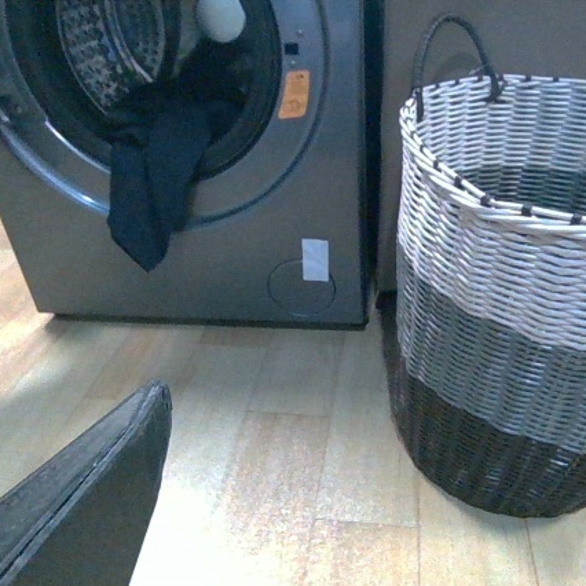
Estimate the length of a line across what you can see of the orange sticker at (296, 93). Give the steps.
Actual size: about 6.3 cm
Endpoints: (291, 118), (301, 71)
Size in pixels = sqrt((301 - 291)^2 + (118 - 71)^2) = 48 px
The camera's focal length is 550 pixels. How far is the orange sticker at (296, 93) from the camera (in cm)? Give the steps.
Depth = focal length * actual size / size in pixels = 550 * 6.3 / 48 = 72.2 cm
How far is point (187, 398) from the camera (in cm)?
87.3
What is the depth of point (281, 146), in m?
0.77
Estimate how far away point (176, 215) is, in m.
0.82
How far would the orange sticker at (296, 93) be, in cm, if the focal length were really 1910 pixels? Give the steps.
Depth = focal length * actual size / size in pixels = 1910 * 6.3 / 48 = 250.7 cm
